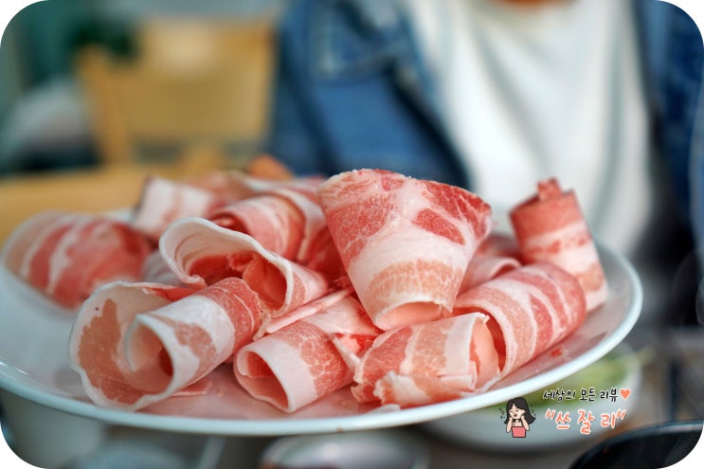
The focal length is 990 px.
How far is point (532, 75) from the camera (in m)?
1.35
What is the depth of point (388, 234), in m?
0.81
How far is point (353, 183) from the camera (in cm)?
82.1
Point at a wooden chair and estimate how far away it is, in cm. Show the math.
Pixel: (181, 89)
Opposite edges: (90, 110), (272, 70)
Size in pixels = √((272 - 90)² + (110 - 70)²) = 186 px
Physical size ≈ 40.0 cm
Distance = focal length × physical size / size in pixels = 990 × 40.0 / 186 = 212.9 cm
